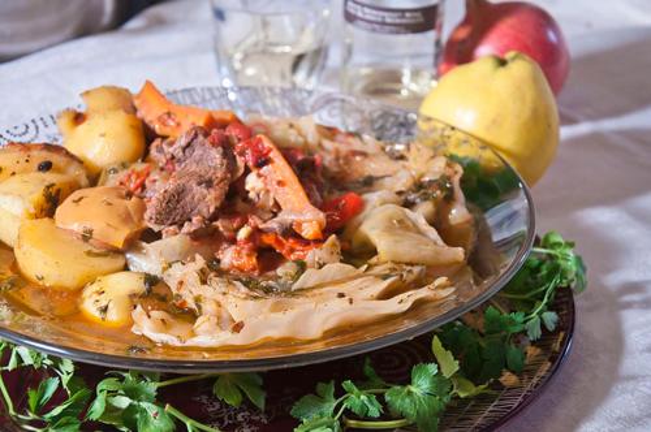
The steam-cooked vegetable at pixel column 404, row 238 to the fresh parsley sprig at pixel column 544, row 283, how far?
Measured in 3D, the distance from the steam-cooked vegetable at pixel column 404, row 238 to the fresh parsley sprig at pixel column 544, row 283 is 9.6 cm.
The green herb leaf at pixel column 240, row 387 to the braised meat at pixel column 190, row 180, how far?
Measured in 3D, the distance from the green herb leaf at pixel column 240, row 387 to the braised meat at pixel column 190, row 180 is 13.1 cm.
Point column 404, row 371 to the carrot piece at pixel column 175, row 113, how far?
Measured in 3D, the distance from point column 404, row 371 to the carrot piece at pixel column 175, row 113 is 22.0 cm.
